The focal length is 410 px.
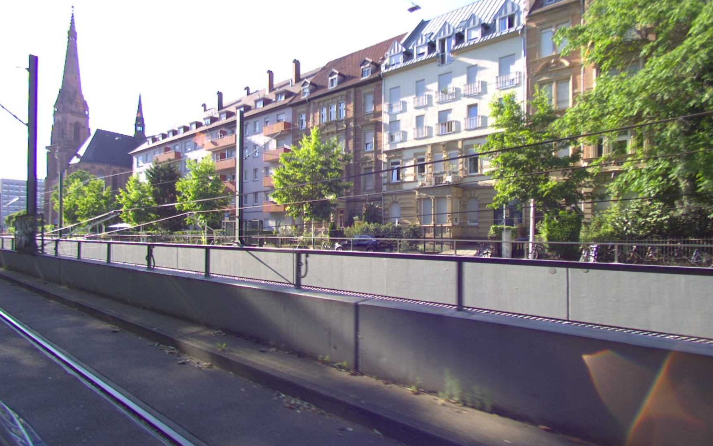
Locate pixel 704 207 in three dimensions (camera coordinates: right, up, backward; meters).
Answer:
(15.47, 0.67, -18.60)

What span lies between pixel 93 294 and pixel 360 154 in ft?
104

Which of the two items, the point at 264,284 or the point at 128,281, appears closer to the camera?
the point at 128,281

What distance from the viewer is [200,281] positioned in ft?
69.1

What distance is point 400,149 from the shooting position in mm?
35585

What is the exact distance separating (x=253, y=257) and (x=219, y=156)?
38740mm

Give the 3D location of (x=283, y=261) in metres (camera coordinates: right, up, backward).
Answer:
(-2.99, -1.54, -16.70)

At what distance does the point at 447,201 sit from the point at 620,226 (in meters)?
11.8

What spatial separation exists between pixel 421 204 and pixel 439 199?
1.56 m

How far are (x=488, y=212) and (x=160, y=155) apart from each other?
56.0 meters

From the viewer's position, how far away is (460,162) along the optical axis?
32.1m

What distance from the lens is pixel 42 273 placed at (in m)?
11.2

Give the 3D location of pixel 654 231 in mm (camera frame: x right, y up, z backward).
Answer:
(14361, -392, -20119)

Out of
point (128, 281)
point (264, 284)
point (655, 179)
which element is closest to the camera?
point (128, 281)

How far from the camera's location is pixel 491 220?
99.9 ft

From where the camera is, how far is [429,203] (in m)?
32.0

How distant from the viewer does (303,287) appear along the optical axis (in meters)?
15.8

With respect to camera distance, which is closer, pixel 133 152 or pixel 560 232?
pixel 560 232

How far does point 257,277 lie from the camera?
1780 cm

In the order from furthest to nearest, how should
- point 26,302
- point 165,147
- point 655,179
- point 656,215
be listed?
point 165,147
point 655,179
point 656,215
point 26,302

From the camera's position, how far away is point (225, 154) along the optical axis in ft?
176

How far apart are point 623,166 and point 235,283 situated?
23.4 m

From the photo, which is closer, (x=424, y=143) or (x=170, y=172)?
(x=424, y=143)
